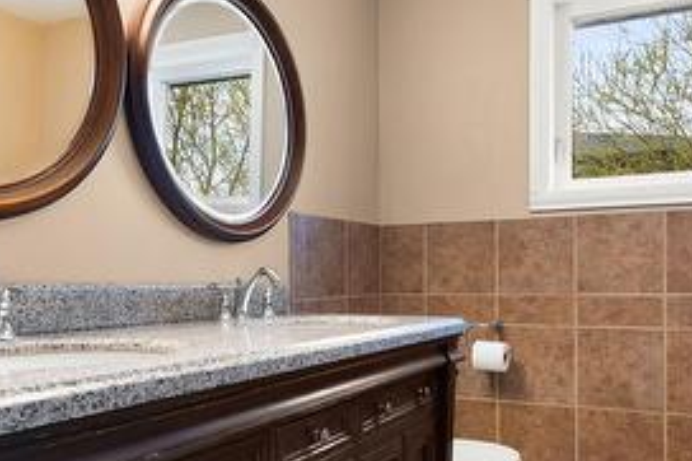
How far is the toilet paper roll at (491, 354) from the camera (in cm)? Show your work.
Edge pixels: (469, 357), (512, 357)
Actual size ≈ 16.1 cm
Apparent size = 512 - 469 = 43 px
Focal length ≈ 630 px
Distance from the camera = focal length * actual size / apparent size = 630 * 16.1 / 43 = 235.9 cm
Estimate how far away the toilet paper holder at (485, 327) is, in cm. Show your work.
Edge pixels: (466, 324), (506, 327)
Actual size ≈ 16.0 cm
Apparent size = sqrt((506 - 466)^2 + (327 - 324)^2) = 40 px
Distance from the camera = focal length * actual size / apparent size = 630 * 16.0 / 40 = 252.0 cm
